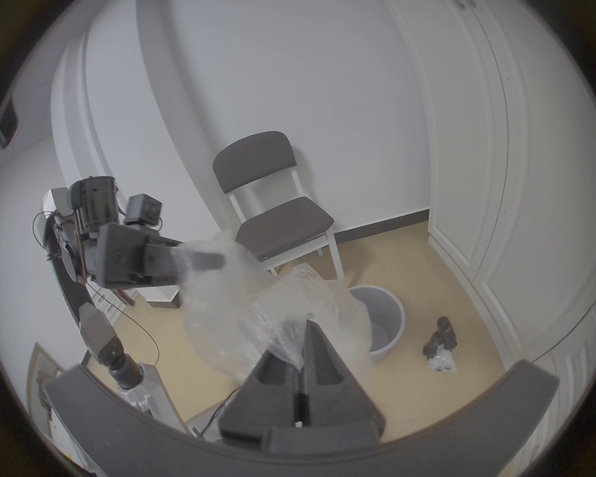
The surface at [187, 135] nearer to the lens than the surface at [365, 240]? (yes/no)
yes

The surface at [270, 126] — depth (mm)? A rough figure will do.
723

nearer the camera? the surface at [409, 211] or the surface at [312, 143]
surface at [312, 143]

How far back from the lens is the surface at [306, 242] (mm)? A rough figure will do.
542

